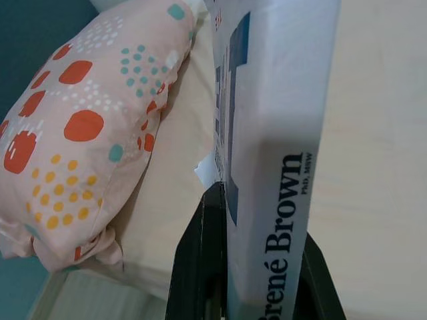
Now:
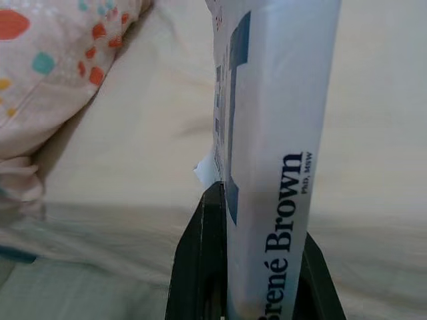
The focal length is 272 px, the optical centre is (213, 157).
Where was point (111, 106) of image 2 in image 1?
[166, 176]
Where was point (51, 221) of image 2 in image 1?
[128, 273]
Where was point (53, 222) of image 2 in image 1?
[130, 274]
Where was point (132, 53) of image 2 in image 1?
[176, 117]
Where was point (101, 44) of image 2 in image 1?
[151, 113]
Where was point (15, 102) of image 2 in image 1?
[101, 192]
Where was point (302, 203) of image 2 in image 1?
on the gripper
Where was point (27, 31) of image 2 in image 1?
[103, 128]
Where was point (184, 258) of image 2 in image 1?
on the gripper
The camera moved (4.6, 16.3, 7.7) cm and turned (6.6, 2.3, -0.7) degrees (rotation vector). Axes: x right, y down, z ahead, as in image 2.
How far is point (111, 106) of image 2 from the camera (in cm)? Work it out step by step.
Same point in image 1: (166, 176)
Lens distortion: small
With the camera's turn undone = (166, 176) rotated by (-6.6, -2.3, 0.7) degrees = (153, 208)
Shift in y = 208 - 106 = 102 px
Pixels from centre = 208 - 157 = 51 px
Depth = (focal length * move down - pixels from centre * move ahead) / shift = (272 * 16.3 - 51 * 7.7) / 102 = (4433.6 - 392.7) / 102 = 4040.9 / 102 = 39.6 cm
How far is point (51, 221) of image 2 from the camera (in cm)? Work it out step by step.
Same point in image 1: (128, 273)
Lens distortion: small
With the camera's turn undone = (128, 273) rotated by (-6.6, -2.3, 0.7) degrees = (109, 313)
Shift in y = 313 - 221 = 92 px
Pixels from centre = 313 - 157 = 156 px
Depth = (focal length * move down - pixels from centre * move ahead) / shift = (272 * 16.3 - 156 * 7.7) / 92 = (4433.6 - 1201.2) / 92 = 3232.4 / 92 = 35.1 cm
